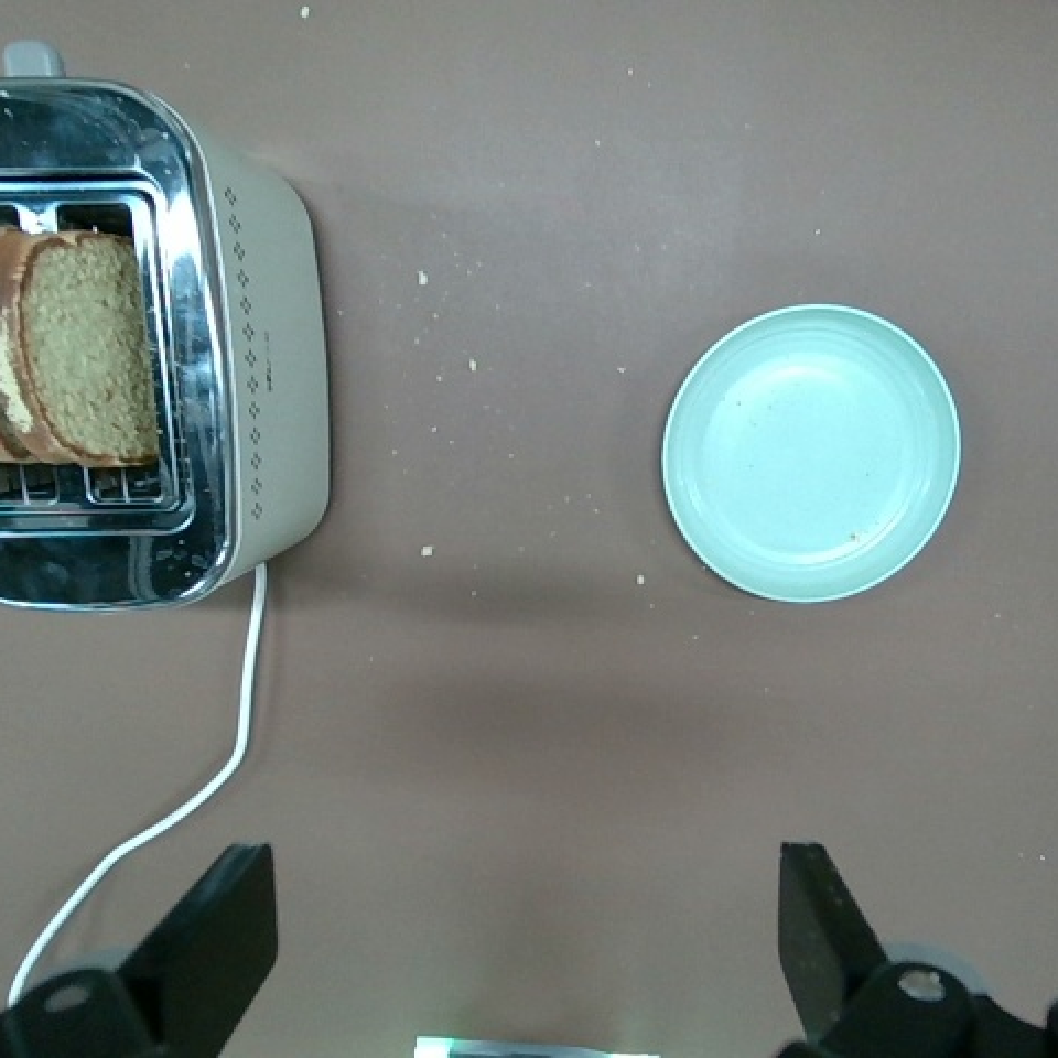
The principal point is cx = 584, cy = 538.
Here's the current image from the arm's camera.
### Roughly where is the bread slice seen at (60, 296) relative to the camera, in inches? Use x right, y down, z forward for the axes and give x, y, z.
(-9.0, -4.2, 14.5)

